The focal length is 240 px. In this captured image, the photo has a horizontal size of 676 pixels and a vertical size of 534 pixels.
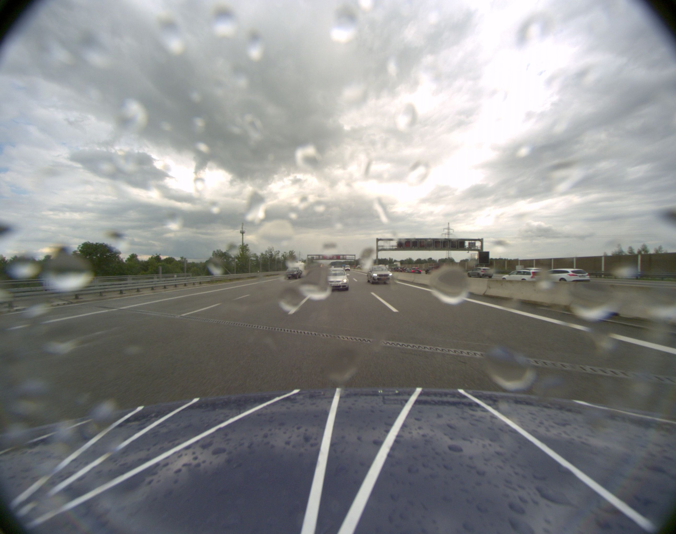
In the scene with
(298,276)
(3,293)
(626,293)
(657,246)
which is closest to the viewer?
(626,293)

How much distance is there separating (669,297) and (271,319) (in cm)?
992

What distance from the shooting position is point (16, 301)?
416 inches

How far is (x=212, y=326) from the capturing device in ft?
23.3

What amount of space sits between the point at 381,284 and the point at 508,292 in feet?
35.7

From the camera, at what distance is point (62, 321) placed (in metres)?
8.15

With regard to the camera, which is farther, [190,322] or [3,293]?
[3,293]

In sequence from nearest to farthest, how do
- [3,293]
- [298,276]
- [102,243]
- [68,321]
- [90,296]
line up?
1. [68,321]
2. [3,293]
3. [90,296]
4. [298,276]
5. [102,243]

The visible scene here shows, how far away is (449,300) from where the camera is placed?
10.4 m

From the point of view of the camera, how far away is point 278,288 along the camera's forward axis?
63.2 ft

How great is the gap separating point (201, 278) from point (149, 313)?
17220mm

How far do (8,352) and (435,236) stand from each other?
60587mm

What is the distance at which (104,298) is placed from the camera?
14433mm

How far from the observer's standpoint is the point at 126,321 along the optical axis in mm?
7908

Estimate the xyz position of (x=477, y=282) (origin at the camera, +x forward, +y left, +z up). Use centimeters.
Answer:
(1215, -709, -65)

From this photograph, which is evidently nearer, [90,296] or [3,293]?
[3,293]

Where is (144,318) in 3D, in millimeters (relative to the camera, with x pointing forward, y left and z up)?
(8381, 6881, -1725)

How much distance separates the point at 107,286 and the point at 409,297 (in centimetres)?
1969

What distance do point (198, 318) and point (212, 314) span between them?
775 mm

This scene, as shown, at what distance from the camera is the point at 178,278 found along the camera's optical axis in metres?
23.1

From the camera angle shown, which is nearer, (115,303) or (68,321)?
(68,321)

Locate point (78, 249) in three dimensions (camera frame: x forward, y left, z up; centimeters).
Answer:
(6088, 6685, 505)

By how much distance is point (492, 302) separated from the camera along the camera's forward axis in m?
9.67
